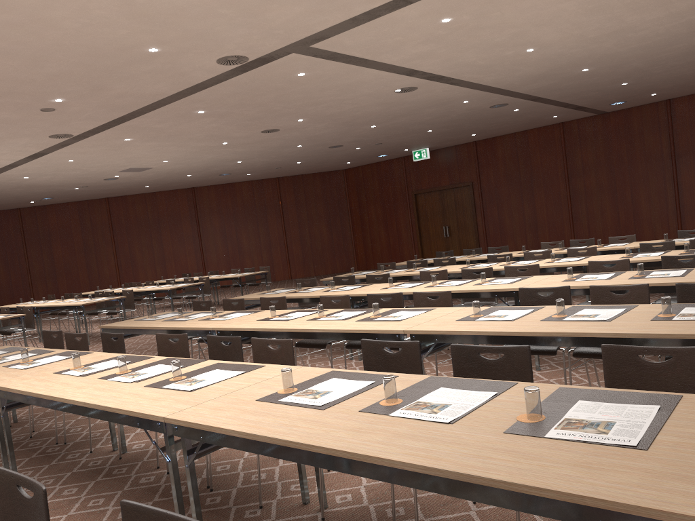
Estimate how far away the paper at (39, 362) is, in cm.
502.2
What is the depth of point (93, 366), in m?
4.42
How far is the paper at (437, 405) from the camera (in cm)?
249.9
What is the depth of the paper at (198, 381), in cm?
355.0
